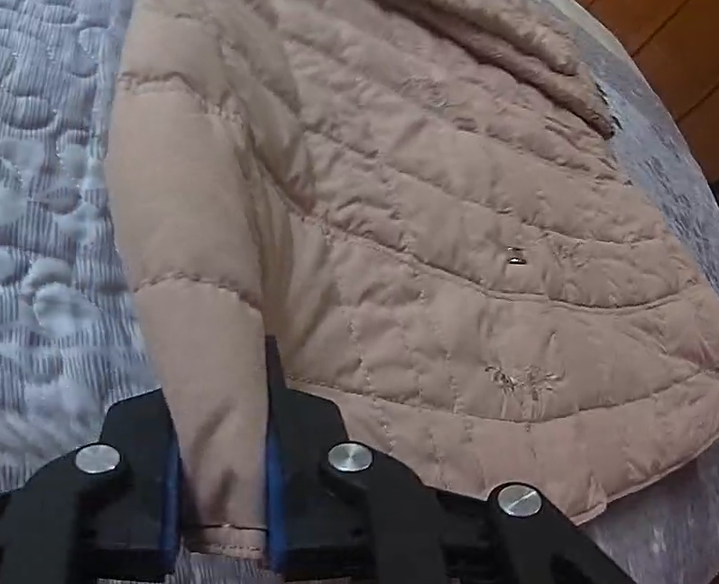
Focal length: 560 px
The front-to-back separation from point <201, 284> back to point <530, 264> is 17 centimeters.
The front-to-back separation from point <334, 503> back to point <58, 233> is 8 centimeters.
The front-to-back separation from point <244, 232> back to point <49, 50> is 5 centimeters.
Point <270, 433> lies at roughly 10 centimeters from the camera.
